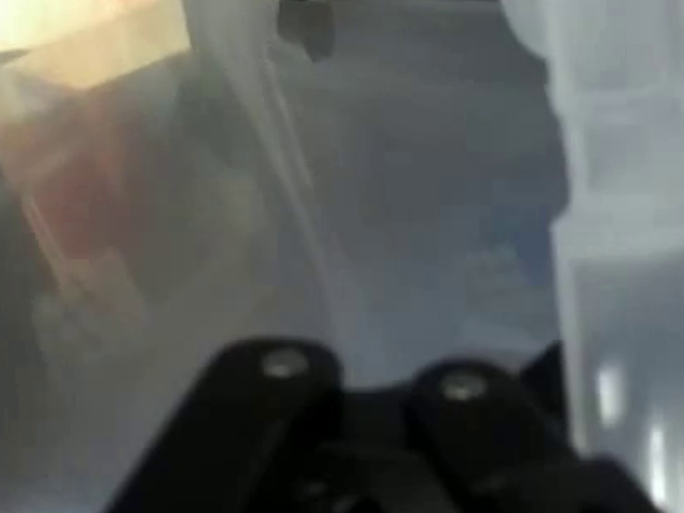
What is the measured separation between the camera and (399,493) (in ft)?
0.352

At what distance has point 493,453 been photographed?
4.45 inches

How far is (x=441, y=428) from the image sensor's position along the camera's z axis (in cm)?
11.6

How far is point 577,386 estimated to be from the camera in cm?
14.7

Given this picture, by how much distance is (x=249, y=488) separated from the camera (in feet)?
0.360

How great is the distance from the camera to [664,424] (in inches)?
4.60

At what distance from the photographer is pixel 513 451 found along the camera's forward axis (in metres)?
0.113
